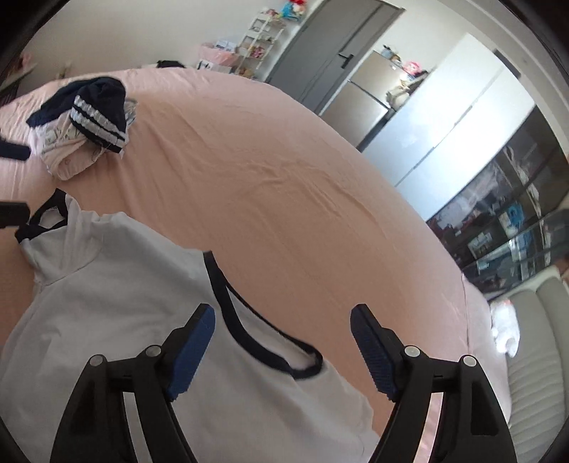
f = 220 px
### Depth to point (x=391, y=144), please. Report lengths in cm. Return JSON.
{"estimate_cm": 144.1}

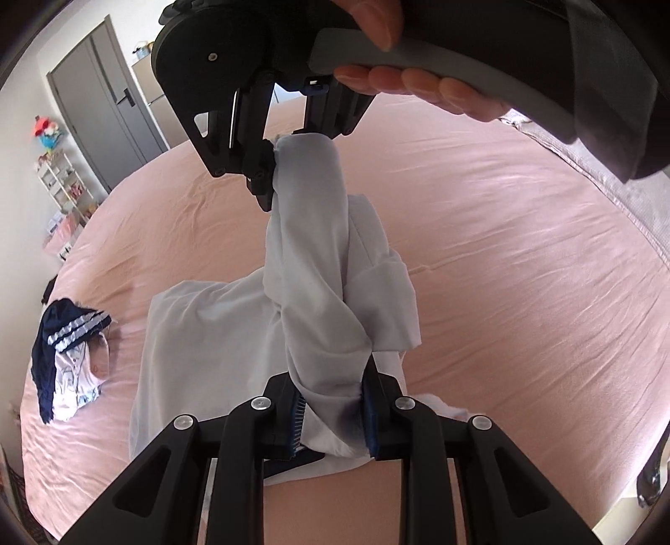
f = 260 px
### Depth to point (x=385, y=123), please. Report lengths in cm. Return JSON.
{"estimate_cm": 51.0}

